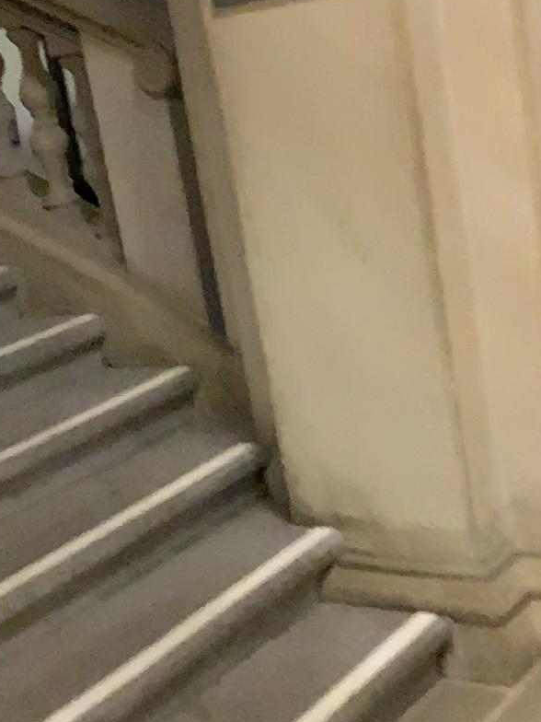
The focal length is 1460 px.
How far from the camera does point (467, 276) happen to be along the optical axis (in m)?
3.29

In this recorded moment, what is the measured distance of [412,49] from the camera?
317cm

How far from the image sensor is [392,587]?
3.52 metres

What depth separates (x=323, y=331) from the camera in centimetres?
346

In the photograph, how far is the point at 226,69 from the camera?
3.42 metres

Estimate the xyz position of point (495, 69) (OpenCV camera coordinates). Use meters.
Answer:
(0.50, -0.64, 3.22)

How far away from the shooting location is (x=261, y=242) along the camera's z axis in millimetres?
3485

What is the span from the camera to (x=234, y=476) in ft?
12.6

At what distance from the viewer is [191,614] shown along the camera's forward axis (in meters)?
3.16

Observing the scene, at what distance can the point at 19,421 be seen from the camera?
377cm
